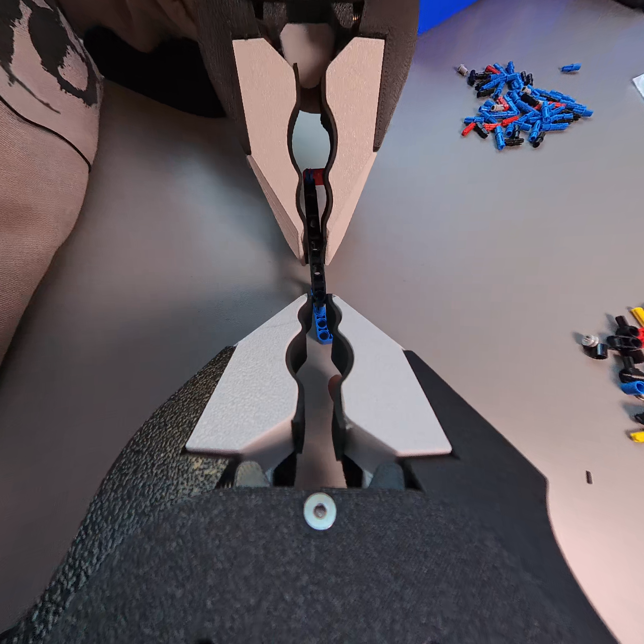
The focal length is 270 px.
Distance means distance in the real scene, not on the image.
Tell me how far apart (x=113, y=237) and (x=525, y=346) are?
29.1 cm

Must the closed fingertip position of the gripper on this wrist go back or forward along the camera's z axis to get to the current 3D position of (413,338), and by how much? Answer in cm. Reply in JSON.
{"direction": "forward", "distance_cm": 2.0}

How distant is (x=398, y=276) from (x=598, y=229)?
0.532 ft

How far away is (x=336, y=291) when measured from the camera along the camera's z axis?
0.184 metres

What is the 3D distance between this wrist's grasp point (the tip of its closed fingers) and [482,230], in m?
0.142

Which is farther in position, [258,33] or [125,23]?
[125,23]

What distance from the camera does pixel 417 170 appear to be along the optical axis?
0.224m

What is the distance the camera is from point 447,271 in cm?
19.0

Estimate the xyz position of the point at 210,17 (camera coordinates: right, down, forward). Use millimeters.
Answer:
(-45, -122, 108)

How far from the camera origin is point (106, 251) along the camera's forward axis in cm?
19.1

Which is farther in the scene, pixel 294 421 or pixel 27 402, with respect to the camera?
pixel 27 402

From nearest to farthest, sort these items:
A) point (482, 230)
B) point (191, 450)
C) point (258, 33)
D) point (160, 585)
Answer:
point (160, 585) < point (191, 450) < point (258, 33) < point (482, 230)

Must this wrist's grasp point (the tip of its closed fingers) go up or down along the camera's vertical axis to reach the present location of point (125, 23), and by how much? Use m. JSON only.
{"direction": "up", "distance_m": 0.222}

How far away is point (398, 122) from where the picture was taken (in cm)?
24.4

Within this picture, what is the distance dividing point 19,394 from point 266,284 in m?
0.155

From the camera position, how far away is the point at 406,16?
0.112 metres

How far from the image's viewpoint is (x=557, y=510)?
5.53 inches

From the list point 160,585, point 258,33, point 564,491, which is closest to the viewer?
point 160,585

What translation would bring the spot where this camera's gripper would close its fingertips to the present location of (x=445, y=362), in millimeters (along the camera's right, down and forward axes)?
(77, 39, 15)

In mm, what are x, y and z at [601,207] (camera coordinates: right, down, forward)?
(220, -90, 213)

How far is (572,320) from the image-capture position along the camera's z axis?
0.178 meters

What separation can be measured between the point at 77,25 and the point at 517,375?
0.439 meters

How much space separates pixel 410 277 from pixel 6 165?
0.252 meters

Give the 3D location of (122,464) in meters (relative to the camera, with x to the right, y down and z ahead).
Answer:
(-0.044, 0.032, 0.060)

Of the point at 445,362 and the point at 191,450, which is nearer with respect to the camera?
the point at 191,450

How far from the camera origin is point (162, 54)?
0.772 ft

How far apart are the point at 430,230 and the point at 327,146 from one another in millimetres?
116
